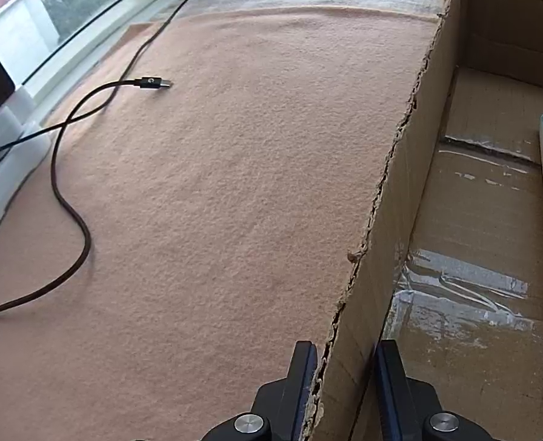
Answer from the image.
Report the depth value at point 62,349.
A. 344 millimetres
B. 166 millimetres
B
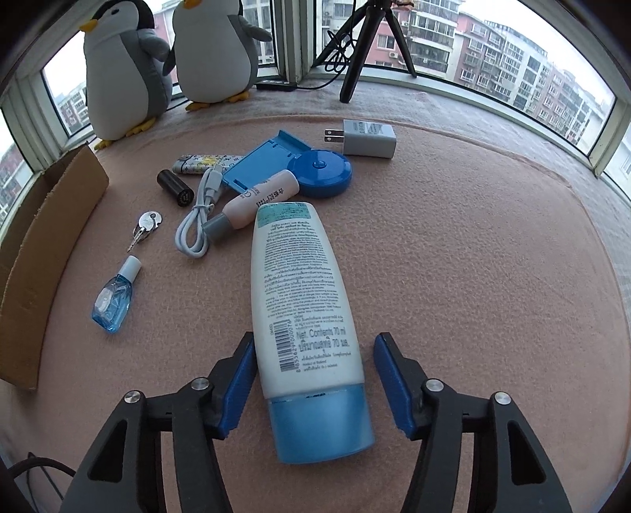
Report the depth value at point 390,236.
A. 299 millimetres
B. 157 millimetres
B
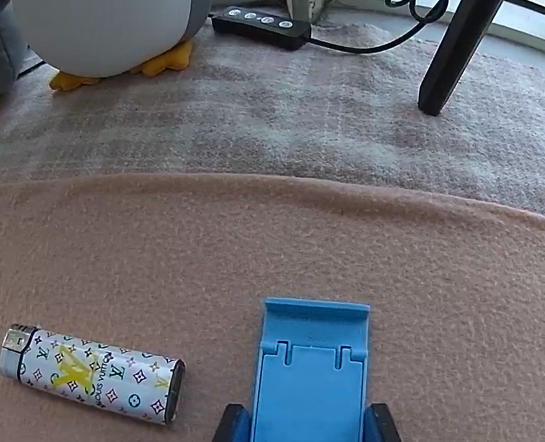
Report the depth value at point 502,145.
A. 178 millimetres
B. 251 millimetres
A
